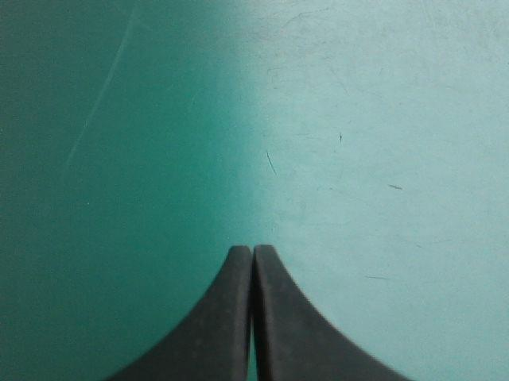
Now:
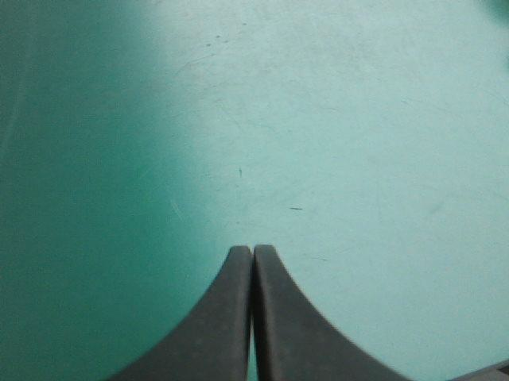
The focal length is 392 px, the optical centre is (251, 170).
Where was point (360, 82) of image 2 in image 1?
[487, 63]
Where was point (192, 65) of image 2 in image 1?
[304, 16]
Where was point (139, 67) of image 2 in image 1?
[249, 10]
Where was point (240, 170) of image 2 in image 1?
[340, 135]
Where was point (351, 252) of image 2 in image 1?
[449, 243]
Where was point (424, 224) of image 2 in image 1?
out of view
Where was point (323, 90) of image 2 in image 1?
[443, 66]
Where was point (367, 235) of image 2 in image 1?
[471, 230]
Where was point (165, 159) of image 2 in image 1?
[263, 111]
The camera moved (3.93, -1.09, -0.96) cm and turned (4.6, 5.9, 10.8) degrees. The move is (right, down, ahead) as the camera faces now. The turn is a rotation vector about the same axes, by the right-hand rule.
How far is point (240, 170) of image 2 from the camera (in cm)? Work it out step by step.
Match in image 1: (340, 135)
Lens distortion: small
Corrected for the turn = (340, 135) rotated by (-4.6, -5.9, -10.8) degrees = (293, 155)
Shift in x = 293 - 240 = 53 px
Pixels from centre = 293 - 251 = 42 px
Depth = (focal length * move right - pixels from centre * move ahead) / shift = (392 * 3.93 - 42 * (-0.96)) / 53 = (1540.56 - (-40.32)) / 53 = 1580.88 / 53 = 29.8 cm
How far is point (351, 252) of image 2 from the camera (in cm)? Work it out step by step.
Match in image 1: (449, 243)
Lens distortion: small
Corrected for the turn = (449, 243) rotated by (-4.6, -5.9, -10.8) degrees = (416, 238)
Shift in x = 416 - 351 = 65 px
Pixels from centre = 416 - 251 = 165 px
Depth = (focal length * move right - pixels from centre * move ahead) / shift = (392 * 3.93 - 165 * (-0.96)) / 65 = (1540.56 - (-158.4)) / 65 = 1698.96 / 65 = 26.1 cm
